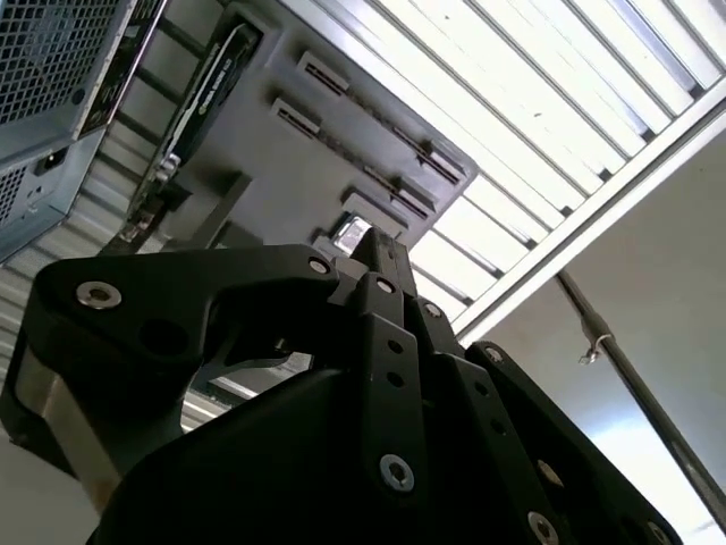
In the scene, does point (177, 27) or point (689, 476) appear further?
point (689, 476)

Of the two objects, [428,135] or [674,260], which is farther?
[674,260]

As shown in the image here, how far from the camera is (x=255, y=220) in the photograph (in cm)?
37.9

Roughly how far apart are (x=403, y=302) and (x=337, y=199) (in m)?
0.259

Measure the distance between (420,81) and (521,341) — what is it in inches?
51.59

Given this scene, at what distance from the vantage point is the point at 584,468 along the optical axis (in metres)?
0.085

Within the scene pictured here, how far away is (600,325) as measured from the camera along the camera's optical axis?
1.853 ft

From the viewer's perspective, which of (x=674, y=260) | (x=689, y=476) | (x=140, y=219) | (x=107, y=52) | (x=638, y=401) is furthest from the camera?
(x=674, y=260)

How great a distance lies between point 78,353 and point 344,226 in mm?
309

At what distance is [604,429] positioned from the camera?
5.491 feet

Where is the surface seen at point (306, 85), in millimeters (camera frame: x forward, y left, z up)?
(321, 39, 134)

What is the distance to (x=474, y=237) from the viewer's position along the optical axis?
0.392 meters

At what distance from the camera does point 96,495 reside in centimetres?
6.3

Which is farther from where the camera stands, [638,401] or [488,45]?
[638,401]

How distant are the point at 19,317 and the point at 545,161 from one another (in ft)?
1.693

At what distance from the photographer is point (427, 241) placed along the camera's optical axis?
1.291 feet

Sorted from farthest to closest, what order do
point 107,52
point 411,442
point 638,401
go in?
point 638,401, point 107,52, point 411,442

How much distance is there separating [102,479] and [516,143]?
0.351 m

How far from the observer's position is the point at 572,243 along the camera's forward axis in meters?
0.392

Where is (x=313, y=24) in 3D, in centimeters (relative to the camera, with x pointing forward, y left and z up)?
(30.6, 3.3, 17.0)

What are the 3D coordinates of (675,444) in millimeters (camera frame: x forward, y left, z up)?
(425, -300, -165)

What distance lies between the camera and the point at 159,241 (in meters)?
0.399
